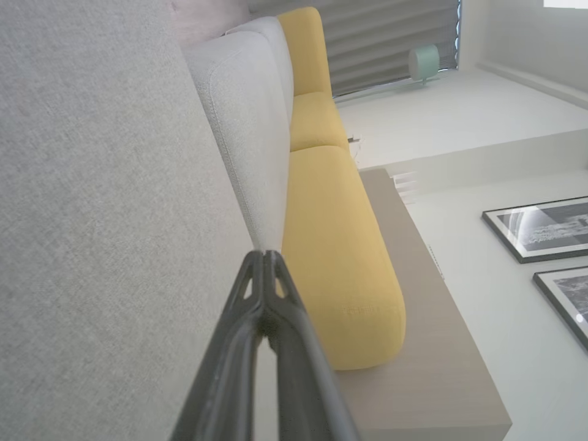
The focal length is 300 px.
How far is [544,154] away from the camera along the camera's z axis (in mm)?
2002

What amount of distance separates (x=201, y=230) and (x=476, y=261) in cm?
166.0

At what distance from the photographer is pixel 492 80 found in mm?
2973

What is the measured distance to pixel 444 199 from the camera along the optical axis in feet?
6.78

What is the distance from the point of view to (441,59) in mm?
3487

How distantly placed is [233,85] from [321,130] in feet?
4.12

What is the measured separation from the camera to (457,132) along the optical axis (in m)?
2.20

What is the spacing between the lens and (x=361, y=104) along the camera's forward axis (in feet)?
10.33

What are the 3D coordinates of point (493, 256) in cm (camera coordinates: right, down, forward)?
(101.0, 18.7, 160.1)

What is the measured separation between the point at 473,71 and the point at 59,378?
4099mm

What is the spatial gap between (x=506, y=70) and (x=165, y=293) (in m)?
3.74

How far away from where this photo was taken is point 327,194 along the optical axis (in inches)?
48.85

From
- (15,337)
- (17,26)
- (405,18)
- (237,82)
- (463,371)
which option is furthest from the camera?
(405,18)

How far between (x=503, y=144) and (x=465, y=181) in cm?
29.4

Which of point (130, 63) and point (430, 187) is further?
point (430, 187)

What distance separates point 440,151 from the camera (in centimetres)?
202.4

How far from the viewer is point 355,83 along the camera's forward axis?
3.58 meters

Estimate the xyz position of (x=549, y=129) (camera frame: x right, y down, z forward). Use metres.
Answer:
(1.582, -0.563, 1.987)

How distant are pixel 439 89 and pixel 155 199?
343.3 cm

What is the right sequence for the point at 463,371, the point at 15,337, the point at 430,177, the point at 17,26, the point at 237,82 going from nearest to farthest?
the point at 15,337 < the point at 17,26 < the point at 237,82 < the point at 463,371 < the point at 430,177

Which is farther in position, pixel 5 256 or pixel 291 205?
pixel 291 205

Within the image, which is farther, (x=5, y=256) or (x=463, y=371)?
(x=463, y=371)

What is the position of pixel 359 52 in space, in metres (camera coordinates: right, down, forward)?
(0.710, -1.828, 3.405)
